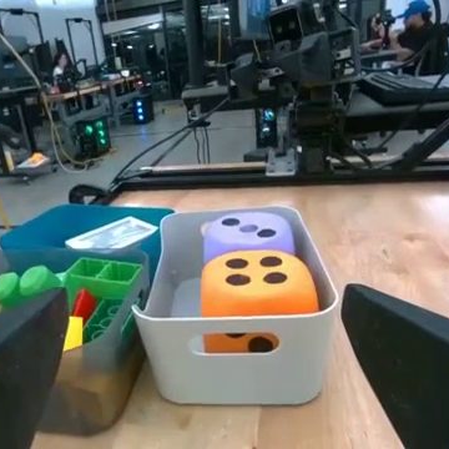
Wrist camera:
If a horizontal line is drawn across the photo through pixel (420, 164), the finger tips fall below it.
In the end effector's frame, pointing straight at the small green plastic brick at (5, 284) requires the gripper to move down.
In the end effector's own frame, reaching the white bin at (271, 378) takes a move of 61 mm right, 133 mm down and 126 mm forward.
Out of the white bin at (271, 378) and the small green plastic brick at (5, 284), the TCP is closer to the white bin.
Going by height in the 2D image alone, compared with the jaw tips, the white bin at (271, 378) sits lower.
